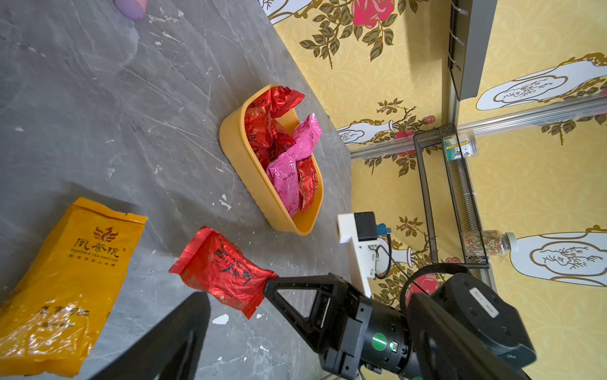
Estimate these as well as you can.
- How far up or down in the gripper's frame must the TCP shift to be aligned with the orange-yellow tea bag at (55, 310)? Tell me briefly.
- Move 4.8 centimeters down.
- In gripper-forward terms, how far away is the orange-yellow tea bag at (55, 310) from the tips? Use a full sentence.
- The fingertips would draw even with the orange-yellow tea bag at (55, 310) after a forward move of 3.0 centimeters.
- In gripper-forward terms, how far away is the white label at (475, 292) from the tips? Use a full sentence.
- The fingertips would draw even with the white label at (475, 292) after a forward move of 6.1 centimeters.
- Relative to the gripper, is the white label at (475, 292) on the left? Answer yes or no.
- No.
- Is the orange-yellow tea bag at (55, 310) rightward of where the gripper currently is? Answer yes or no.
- No.
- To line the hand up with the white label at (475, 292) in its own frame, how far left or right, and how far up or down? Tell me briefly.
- Move 14.7 centimeters right and 7.2 centimeters down.
